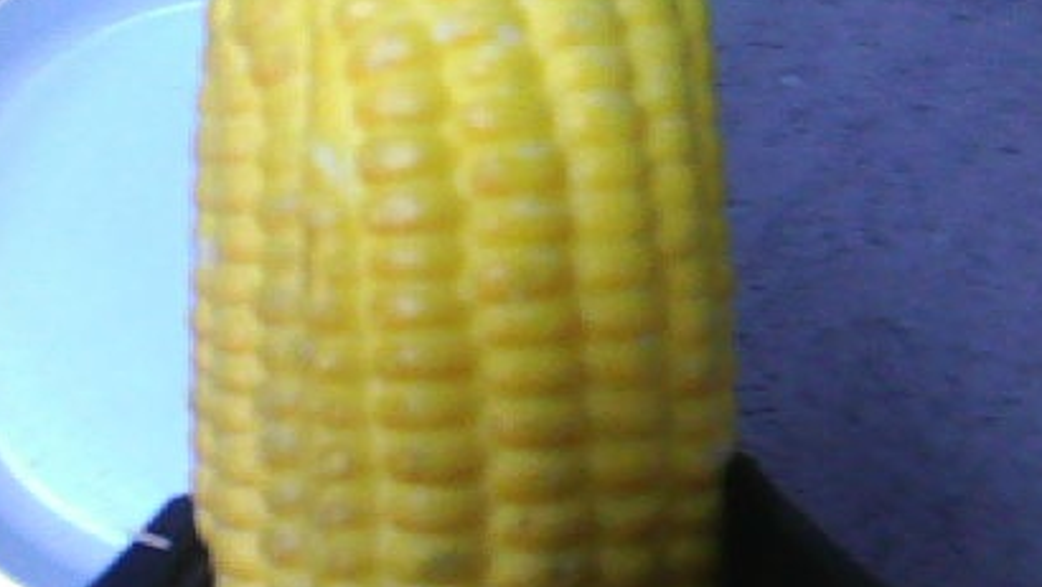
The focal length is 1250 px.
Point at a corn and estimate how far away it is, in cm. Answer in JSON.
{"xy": [466, 359], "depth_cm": 8.6}
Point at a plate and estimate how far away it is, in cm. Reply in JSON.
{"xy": [19, 245], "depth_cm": 33.3}
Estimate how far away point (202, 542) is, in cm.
10.3
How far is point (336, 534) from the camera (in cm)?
8.9
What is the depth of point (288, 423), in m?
0.09
